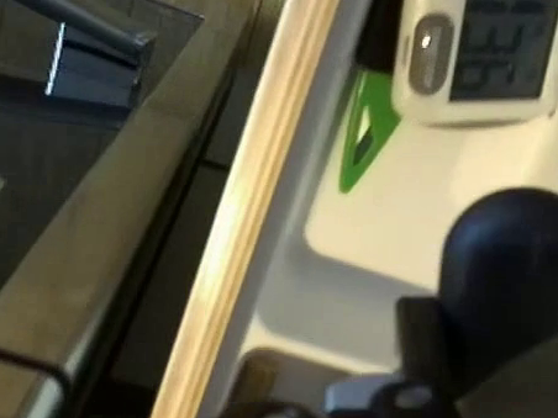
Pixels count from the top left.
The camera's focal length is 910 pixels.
Prompt: Quick one: depth of the surface at (338, 206)? No need to be exact.
Response: Roughly 33 cm

Prompt: Quick one: depth of the surface at (58, 163)? No need to be exact.
Response: Roughly 53 cm

Prompt: Quick one: depth of the surface at (254, 160)? No need to be exact.
Response: Roughly 24 cm

Prompt: Quick one: depth of the surface at (100, 414)? No need to be exact.
Response: Roughly 38 cm

